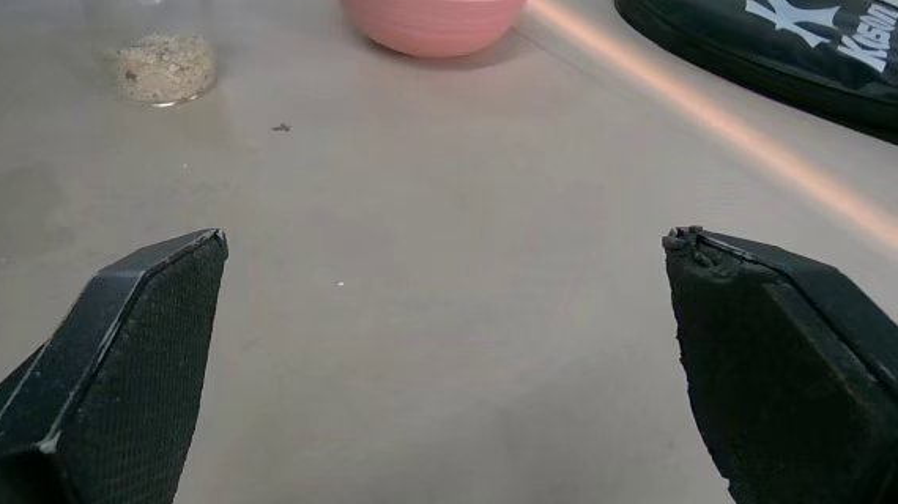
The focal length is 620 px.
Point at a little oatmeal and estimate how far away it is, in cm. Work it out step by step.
Pixel: (164, 70)
Opposite edges: (112, 69), (215, 69)
Size in the image = 215 - 112 = 103 px
Real size ≈ 5.4 cm
Depth = focal length × real size / size in the image = 620 × 5.4 / 103 = 32.5 cm
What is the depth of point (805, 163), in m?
0.37
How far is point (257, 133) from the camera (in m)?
0.33
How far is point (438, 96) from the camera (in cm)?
37.2
